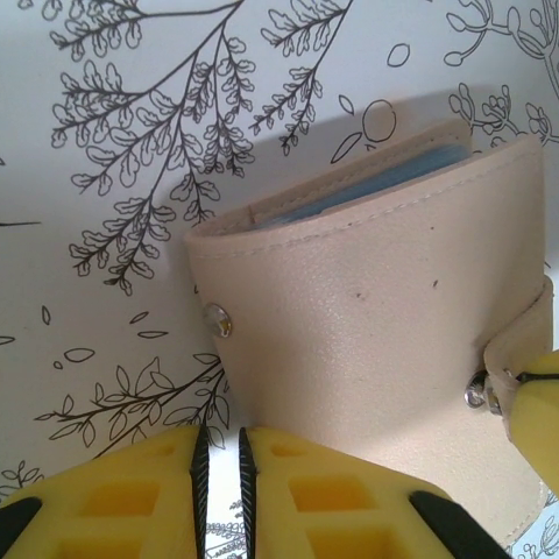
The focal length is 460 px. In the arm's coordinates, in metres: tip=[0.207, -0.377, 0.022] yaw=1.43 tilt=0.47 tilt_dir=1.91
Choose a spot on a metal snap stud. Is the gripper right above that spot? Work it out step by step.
Metal snap stud: at (217, 320)
Going straight down, the gripper lands at: (213, 430)
Error right in the image: about -0.003 m
Error up in the image: about 0.029 m
Image right, in the arm's axes = (cos(yaw), sin(yaw)) = (cos(1.43), sin(1.43)) = (0.140, 0.990)
Image up, in the arm's axes = (-sin(yaw), cos(yaw)) = (-0.990, 0.140)
Move = error right * image right + error up * image up = -0.003 * (0.140, 0.990) + 0.029 * (-0.990, 0.140) = (-0.029, 0.001) m
New position = tip + move = (0.207, -0.377) + (-0.029, 0.001) = (0.178, -0.376) m
Distance to move = sqrt((-0.029)^2 + 0.001^2) = 0.029 m
Lined up (within 0.02 m)? 0.029 >= 0.02, so no
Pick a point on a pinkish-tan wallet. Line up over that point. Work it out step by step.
Pinkish-tan wallet: at (376, 303)
Going straight down, the gripper lands at: (213, 430)
Error right in the image: about 0.023 m
Error up in the image: about 0.033 m
Image right, in the arm's axes = (cos(yaw), sin(yaw)) = (cos(1.43), sin(1.43)) = (0.140, 0.990)
Image up, in the arm's axes = (-sin(yaw), cos(yaw)) = (-0.990, 0.140)
Move = error right * image right + error up * image up = 0.023 * (0.140, 0.990) + 0.033 * (-0.990, 0.140) = (-0.029, 0.027) m
New position = tip + move = (0.207, -0.377) + (-0.029, 0.027) = (0.178, -0.350) m
Distance to move = sqrt((-0.029)^2 + 0.027^2) = 0.040 m
Already lined up (within 0.02 m)? 0.040 >= 0.02, so no
